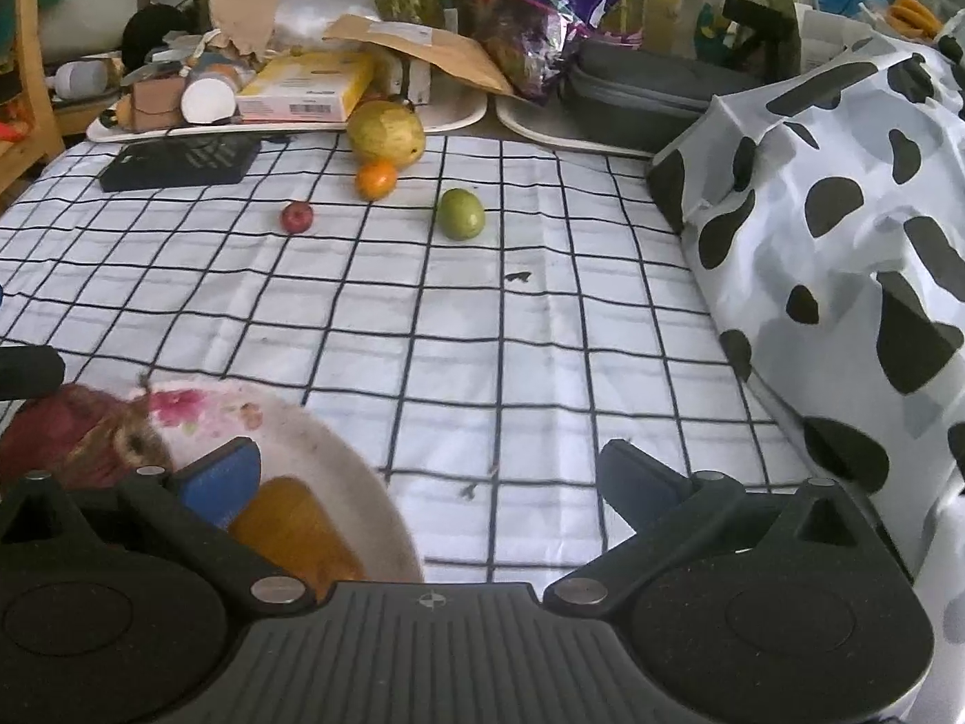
Q1. If the image were rotated by two quarter turns, would the small dark wrinkled fruit near (298,216) sit on the left or right?
(A) right (B) left
A1. (A)

Q2. If the picture were gradually cropped from its left side, which of the small dark wrinkled fruit near (298,216) or the green fruit near (458,209) would survive longer?
(A) the green fruit (B) the small dark wrinkled fruit
A2. (A)

